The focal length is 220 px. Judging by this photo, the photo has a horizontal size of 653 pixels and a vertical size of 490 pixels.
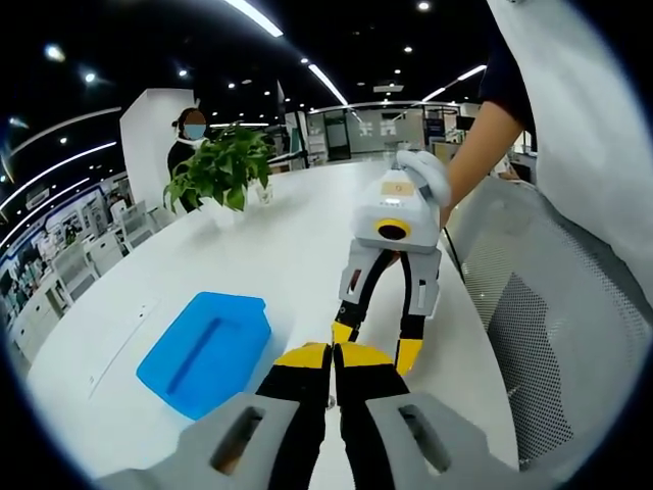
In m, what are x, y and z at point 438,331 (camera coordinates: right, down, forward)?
(0.129, 0.102, 0.221)

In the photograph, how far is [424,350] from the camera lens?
0.202 meters

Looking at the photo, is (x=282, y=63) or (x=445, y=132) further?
(x=445, y=132)

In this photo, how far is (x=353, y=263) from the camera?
212 millimetres

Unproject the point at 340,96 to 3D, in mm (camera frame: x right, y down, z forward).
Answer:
(243, -3819, 4550)

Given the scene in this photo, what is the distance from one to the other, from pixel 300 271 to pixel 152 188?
123.81 inches

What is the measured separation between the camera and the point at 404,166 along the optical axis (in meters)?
0.165

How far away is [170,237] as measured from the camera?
0.731m

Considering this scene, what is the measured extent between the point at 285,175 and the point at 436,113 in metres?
5.284

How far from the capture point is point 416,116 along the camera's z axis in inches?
183.46

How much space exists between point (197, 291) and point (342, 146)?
18.399ft

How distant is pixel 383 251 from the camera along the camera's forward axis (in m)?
0.205

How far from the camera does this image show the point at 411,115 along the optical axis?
467.5 centimetres

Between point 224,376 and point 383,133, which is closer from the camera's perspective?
point 224,376

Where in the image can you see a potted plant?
[219,174]

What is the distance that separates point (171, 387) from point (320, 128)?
594.6 cm

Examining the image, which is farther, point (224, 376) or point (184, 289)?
point (184, 289)

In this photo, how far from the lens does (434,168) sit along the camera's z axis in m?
0.147
